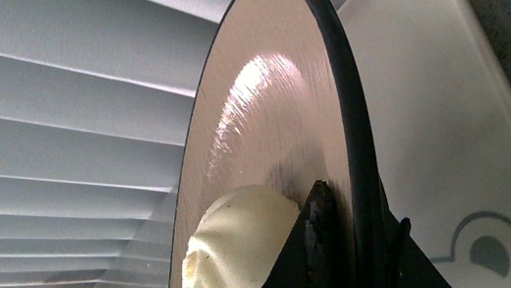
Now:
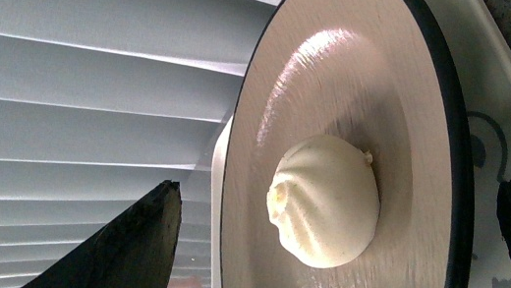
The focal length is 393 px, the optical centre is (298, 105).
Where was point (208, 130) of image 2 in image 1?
hidden
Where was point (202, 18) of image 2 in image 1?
[198, 48]
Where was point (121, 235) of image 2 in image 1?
on the gripper
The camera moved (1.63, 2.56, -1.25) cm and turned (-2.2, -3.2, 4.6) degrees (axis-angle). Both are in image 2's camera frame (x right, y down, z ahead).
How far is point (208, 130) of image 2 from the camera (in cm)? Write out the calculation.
In image 1: hidden, so can't triangulate
Depth ~ 63.5 cm
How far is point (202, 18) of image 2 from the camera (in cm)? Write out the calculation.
In image 1: (198, 48)
Lens distortion: small
Without the rotation = (198, 48) rotated by (2.2, 3.2, -4.6) degrees = (216, 41)
Shift in y = 41 - 18 = 23 px
Pixels from centre = 41 - 105 = -64 px
Depth = (focal length * move down - pixels from centre * move ahead) / shift = (393 * 2.56 - (-64) * (-1.25)) / 23 = (1006.08 - 80) / 23 = 926.08 / 23 = 40.3 cm
